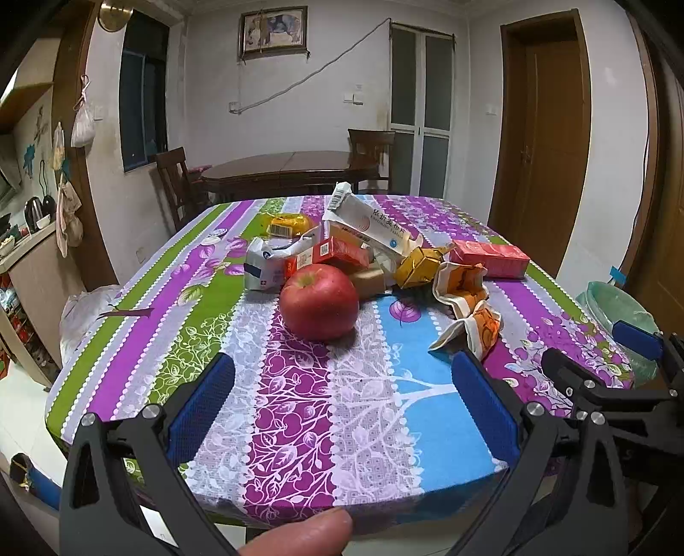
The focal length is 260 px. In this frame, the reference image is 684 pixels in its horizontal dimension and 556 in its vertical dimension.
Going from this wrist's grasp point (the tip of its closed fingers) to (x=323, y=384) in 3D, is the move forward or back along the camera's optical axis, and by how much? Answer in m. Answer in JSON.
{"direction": "forward", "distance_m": 0.082}

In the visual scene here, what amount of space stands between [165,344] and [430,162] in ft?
8.65

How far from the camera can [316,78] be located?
5.653 feet

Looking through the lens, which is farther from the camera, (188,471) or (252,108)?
(252,108)

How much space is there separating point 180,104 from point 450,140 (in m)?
2.58

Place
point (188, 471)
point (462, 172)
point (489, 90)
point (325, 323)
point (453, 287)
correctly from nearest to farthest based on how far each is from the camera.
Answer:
point (188, 471)
point (325, 323)
point (453, 287)
point (489, 90)
point (462, 172)

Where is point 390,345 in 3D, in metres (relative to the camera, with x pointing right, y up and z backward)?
(0.046, -0.062, -0.253)

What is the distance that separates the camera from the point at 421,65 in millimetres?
1745

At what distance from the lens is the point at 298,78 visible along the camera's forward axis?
1.70 meters

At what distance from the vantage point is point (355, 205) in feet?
0.99

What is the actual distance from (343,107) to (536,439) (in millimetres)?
2414

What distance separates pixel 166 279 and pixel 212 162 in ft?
7.11

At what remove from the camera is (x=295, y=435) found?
170 mm

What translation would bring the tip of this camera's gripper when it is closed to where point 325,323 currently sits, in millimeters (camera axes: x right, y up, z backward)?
(-16, -1, -98)

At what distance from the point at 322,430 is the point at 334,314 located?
10.0cm

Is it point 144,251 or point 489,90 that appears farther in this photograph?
point 489,90

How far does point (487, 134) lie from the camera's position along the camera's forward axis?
178.9 centimetres

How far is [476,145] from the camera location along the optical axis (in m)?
1.99

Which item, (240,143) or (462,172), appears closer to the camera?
(240,143)

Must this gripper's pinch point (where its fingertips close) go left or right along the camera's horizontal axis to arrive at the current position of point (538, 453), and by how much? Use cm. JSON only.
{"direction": "right", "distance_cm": 5.2}

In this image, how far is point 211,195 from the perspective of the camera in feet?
6.34

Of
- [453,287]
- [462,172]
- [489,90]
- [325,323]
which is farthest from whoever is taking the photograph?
[462,172]

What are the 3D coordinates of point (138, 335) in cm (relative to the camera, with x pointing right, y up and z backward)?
(-25.5, -6.5, -24.6)

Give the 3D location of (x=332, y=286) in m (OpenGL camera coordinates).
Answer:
(-0.011, -0.004, -0.232)

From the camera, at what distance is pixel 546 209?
59.33 inches

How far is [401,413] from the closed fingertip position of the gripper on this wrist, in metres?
0.10

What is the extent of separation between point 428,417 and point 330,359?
10.4 centimetres
